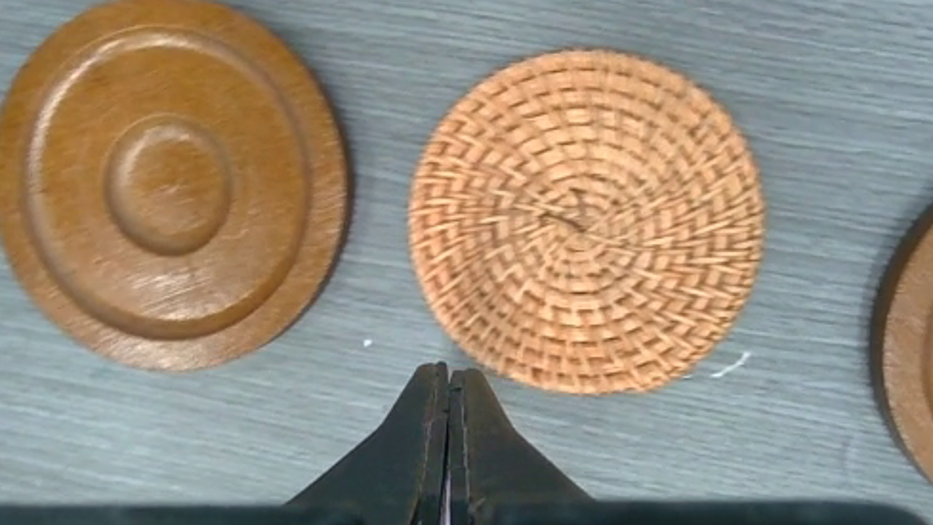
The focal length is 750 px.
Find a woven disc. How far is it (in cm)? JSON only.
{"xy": [586, 222], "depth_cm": 21.0}
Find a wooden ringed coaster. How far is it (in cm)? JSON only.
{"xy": [170, 180], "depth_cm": 22.3}
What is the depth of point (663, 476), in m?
0.221
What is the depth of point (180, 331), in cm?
22.3
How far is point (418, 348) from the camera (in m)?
0.226
